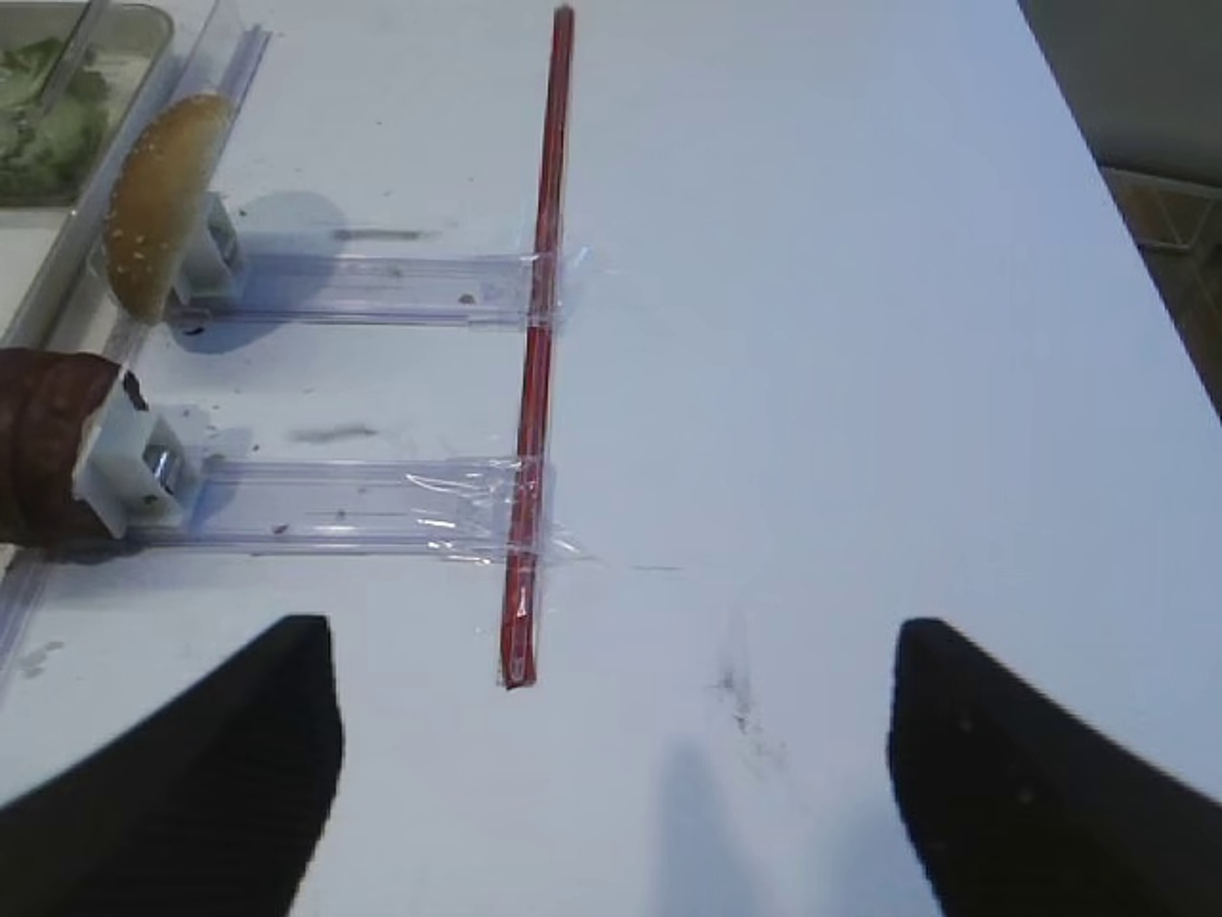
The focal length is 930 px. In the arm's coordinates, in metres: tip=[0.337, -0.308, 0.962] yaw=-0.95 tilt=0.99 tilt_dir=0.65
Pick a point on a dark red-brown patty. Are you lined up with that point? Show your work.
Dark red-brown patty: pixel (48, 459)
Going straight down, the gripper lands at: (641, 907)
Gap right in the picture ≈ -0.176 m
Gap up in the picture ≈ 0.115 m
Picture right, in the arm's axes = (cos(yaw), sin(yaw)) = (cos(-0.95), sin(-0.95)) = (0.582, -0.813)
Picture up, in the arm's axes = (-sin(yaw), cos(yaw)) = (0.813, 0.582)
Move = gap right × picture right + gap up × picture up = -0.176 × (0.582, -0.813) + 0.115 × (0.813, 0.582) = (-0.009, 0.210) m
Target = tip + move = (0.337, -0.308) + (-0.009, 0.210) = (0.328, -0.098) m
Distance to move = √((-0.009)² + 0.210²) = 0.210 m
Lined up (within 0.02 m)? 0.210 ≥ 0.02, so no
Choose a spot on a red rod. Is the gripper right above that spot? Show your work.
Red rod: pixel (545, 323)
Going straight down, the gripper lands at: (641, 907)
Gap right in the picture ≈ -0.037 m
Gap up in the picture ≈ 0.221 m
Picture right, in the arm's axes = (cos(yaw), sin(yaw)) = (cos(-0.95), sin(-0.95)) = (0.582, -0.813)
Picture up, in the arm's axes = (-sin(yaw), cos(yaw)) = (0.813, 0.582)
Move = gap right × picture right + gap up × picture up = -0.037 × (0.582, -0.813) + 0.221 × (0.813, 0.582) = (0.158, 0.159) m
Target = tip + move = (0.337, -0.308) + (0.158, 0.159) = (0.495, -0.149) m
Distance to move = √(0.158² + 0.159²) = 0.224 m
Lined up (within 0.02 m)? 0.224 ≥ 0.02, so no
